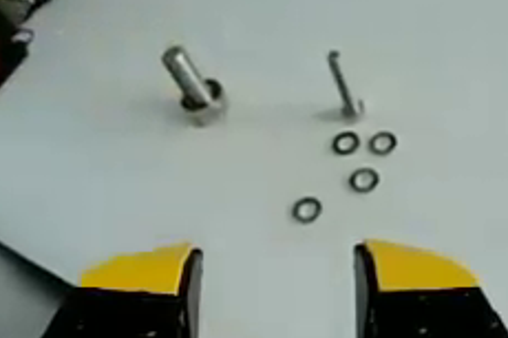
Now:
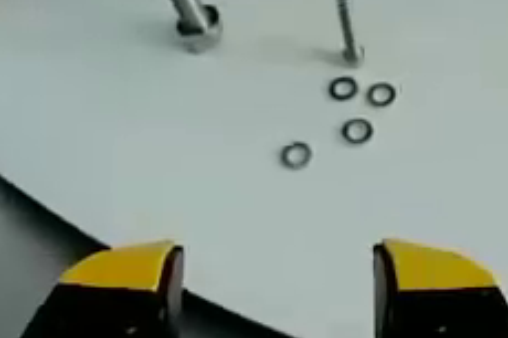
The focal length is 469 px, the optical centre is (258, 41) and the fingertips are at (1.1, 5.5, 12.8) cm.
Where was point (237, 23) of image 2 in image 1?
[239, 93]
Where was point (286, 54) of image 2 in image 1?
[287, 117]
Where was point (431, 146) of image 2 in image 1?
[436, 183]
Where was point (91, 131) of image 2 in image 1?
[108, 208]
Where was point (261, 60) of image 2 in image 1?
[264, 126]
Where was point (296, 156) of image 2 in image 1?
[307, 211]
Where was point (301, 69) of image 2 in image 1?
[303, 130]
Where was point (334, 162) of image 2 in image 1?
[344, 212]
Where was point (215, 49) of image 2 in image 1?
[220, 120]
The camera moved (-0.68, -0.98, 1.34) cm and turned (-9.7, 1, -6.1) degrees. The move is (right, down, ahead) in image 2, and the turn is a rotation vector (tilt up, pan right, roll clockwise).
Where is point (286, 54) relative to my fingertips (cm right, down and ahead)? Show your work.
Match in image 1: (287, 117)
Lens distortion: too large to triangulate
Estimated depth ≈ 32.9 cm
Right of the camera = (x - centre x) · depth / focal length = (286 - 258) · 32.9 / 469 = 2.0 cm
Down from the camera = (y - centre y) · depth / focal length = (54 - 41) · 32.9 / 469 = 0.9 cm
From the fingertips = (right, down, depth) - fingertips = (2.0, 0.9, 32.9) - (1.1, 5.5, 12.8) = (0.9, -4.6, 20.1) cm
Between the fingers? no
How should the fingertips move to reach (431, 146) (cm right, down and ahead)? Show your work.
Match in image 1: (436, 183)
Lens distortion: too large to triangulate
Estimated depth ≈ 25.3 cm
Right of the camera ≈ 10.0 cm
Down from the camera ≈ 6.1 cm
From the fingertips = (right, down, depth) - fingertips = (10.0, 6.1, 25.3) - (1.1, 5.5, 12.8) = (8.9, 0.6, 12.5) cm
Between the fingers? no
